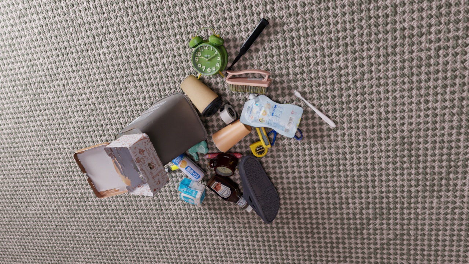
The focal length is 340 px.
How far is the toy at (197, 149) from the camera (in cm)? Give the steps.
Edges: (190, 154), (206, 141)
Real size across the line of sight ≈ 7.6 cm
Size in pixels = √((206 − 190)² + (154 − 141)²) = 21 px
Distance = focal length × real size ÷ size in pixels = 340 × 7.6 ÷ 21 = 123.0 cm
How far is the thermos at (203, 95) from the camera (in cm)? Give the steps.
Edges: (182, 82), (217, 110)
Real size across the line of sight ≈ 15.3 cm
Size in pixels = √((217 − 182)² + (110 − 82)²) = 45 px
Distance = focal length × real size ÷ size in pixels = 340 × 15.3 ÷ 45 = 115.6 cm
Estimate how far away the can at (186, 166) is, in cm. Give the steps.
Edges: (177, 156), (202, 179)
Real size across the line of sight ≈ 12.7 cm
Size in pixels = √((202 − 177)² + (179 − 156)²) = 34 px
Distance = focal length × real size ÷ size in pixels = 340 × 12.7 ÷ 34 = 127.0 cm
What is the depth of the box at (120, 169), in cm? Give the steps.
Edges: (88, 182), (159, 157)
Real size across the line of sight ≈ 23.1 cm
Size in pixels = √((159 − 88)² + (182 − 157)²) = 75 px
Distance = focal length × real size ÷ size in pixels = 340 × 23.1 ÷ 75 = 104.7 cm
